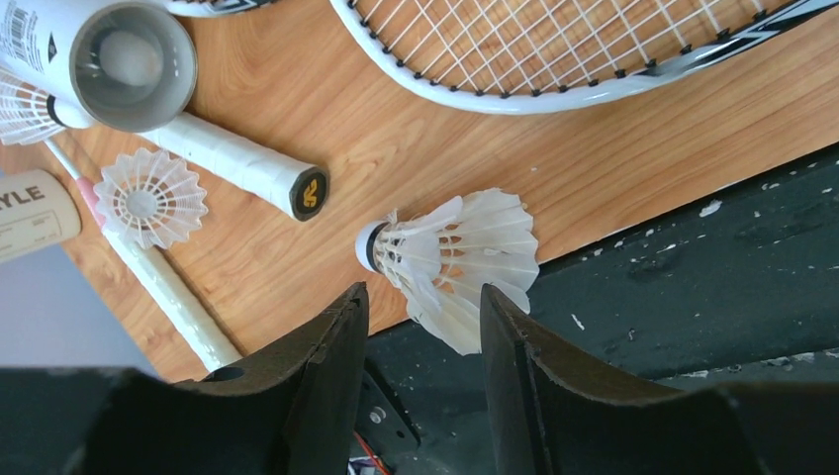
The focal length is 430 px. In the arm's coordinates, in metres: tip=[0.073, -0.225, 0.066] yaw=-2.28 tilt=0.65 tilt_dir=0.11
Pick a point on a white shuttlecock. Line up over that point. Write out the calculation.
White shuttlecock: pixel (444, 252)
Spot straight below the gripper: (455, 260)
Offset right in the image ≈ -0.007 m
Offset up in the image ≈ 0.001 m
Image right, in the arm's axes = (cos(yaw), sin(yaw)) = (cos(-2.28), sin(-2.28)) = (-0.651, -0.759)
Image up, in the arm's axes = (-sin(yaw), cos(yaw)) = (0.759, -0.651)
Move = offset right * image right + offset up * image up = -0.007 * (-0.651, -0.759) + 0.001 * (0.759, -0.651) = (0.005, 0.005) m
Target = tip + move = (0.073, -0.225) + (0.005, 0.005) = (0.078, -0.220) m
Distance to move = sqrt(0.005^2 + 0.005^2) = 0.007 m
Lined up already (within 0.02 m)? 0.007 < 0.02, so yes
